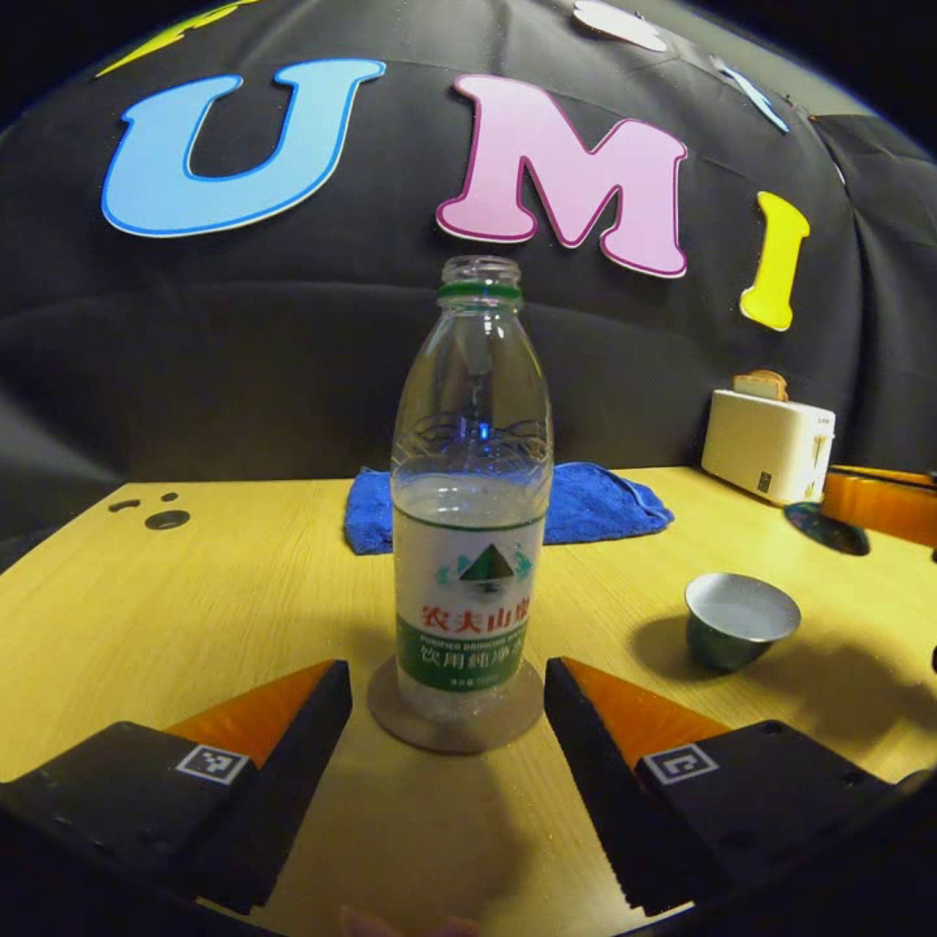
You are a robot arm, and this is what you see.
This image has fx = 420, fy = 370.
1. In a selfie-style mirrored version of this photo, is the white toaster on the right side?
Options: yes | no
no
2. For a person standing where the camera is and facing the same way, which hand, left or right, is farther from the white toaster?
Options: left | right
left
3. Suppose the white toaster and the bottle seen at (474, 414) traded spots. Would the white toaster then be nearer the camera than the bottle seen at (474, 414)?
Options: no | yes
yes
